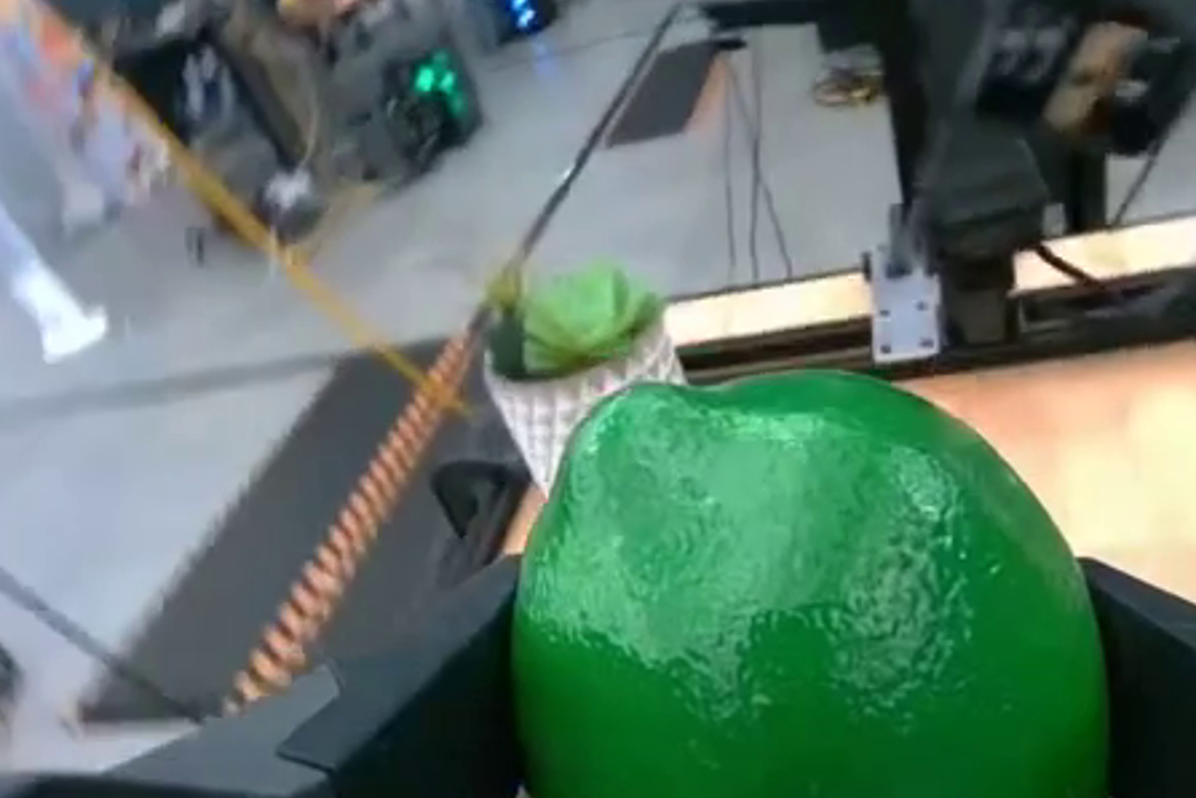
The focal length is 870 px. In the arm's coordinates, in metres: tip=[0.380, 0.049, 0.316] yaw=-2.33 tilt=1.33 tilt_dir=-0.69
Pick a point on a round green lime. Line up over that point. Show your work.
Round green lime: at (806, 652)
Where the gripper would land: below the picture
Gap right in the picture ~ 0.003 m
Gap up in the picture ~ -0.030 m (measured parallel to the ground, though from here the point appears above the landing spot)
Picture right, in the arm's axes = (cos(yaw), sin(yaw)) = (cos(-2.33), sin(-2.33)) = (-0.688, -0.725)
Picture up, in the arm's axes = (-sin(yaw), cos(yaw)) = (0.725, -0.688)
Move = gap right * picture right + gap up * picture up = 0.003 * (-0.688, -0.725) + (-0.030) * (0.725, -0.688) = (-0.024, 0.018) m
Goal = tip + move = (0.380, 0.049) + (-0.024, 0.018) = (0.356, 0.067) m
Length of the move = sqrt((-0.024)**2 + 0.018**2) = 0.030 m
Lined up to begin with (within 0.02 m)? 0.030 >= 0.02, so no
